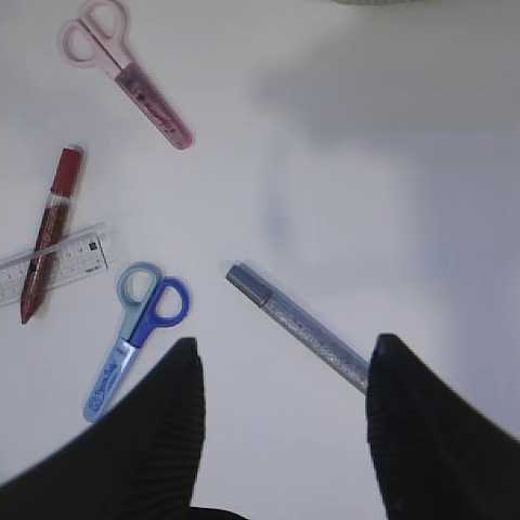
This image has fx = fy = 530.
the red glue pen at pixel (53,222) distance along gripper axis	258 mm
the pink scissors at pixel (111,56) lateral position vs fingertips	114 mm left
depth to the blue scissors at pixel (142,319)	377 mm
the silver pen at pixel (323,343) distance (gripper tips)	232 mm
remaining TCP advance to the pink scissors at pixel (111,56)	297 mm
the red glue pen at pixel (53,222) side relative to gripper (left/right)	left
